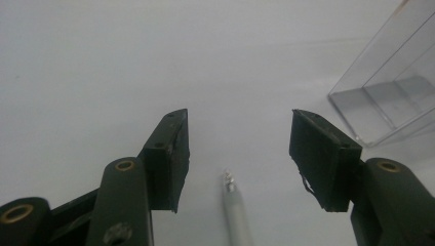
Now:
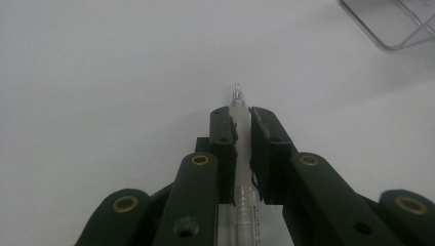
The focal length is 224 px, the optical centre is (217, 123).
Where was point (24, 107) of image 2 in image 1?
[64, 173]
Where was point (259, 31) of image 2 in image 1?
[261, 120]
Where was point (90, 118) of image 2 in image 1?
hidden
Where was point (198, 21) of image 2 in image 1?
[213, 106]
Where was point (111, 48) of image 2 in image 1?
[139, 125]
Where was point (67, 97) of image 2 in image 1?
[100, 168]
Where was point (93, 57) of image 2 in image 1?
[124, 132]
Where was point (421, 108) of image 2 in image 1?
hidden
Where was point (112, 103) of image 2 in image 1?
hidden
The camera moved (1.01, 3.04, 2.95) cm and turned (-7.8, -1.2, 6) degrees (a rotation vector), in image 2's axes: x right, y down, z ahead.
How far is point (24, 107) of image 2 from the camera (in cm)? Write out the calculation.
In image 1: (64, 173)
Lens distortion: small
Without the rotation = (64, 173) rotated by (7.8, 1.2, -6) degrees = (79, 156)
Shift in x = 79 - 24 = 55 px
Pixels from centre = 79 - 217 = -138 px
Depth = (focal length × move right - pixels from centre × move ahead) / shift = (224 × 1.01 - (-138) × 2.95) / 55 = (226.24 - (-407.1)) / 55 = 633.34 / 55 = 11.5 cm
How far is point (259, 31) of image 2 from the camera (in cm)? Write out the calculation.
In image 1: (261, 120)
Lens distortion: small
Without the rotation = (261, 120) rotated by (7.8, 1.2, -6) degrees = (264, 84)
Shift in y = 84 - 31 = 53 px
Pixels from centre = 84 - 123 = -39 px
Depth = (focal length × move down - pixels from centre × move ahead) / shift = (224 × 3.04 - (-39) × 2.95) / 53 = (680.96 - (-115.05)) / 53 = 796.01 / 53 = 15.0 cm
